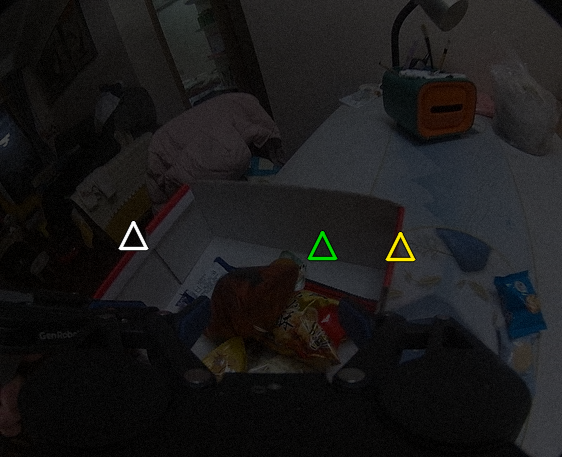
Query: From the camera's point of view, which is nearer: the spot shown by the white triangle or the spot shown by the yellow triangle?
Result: The spot shown by the yellow triangle.
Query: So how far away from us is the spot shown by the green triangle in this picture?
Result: ~31.9 cm.
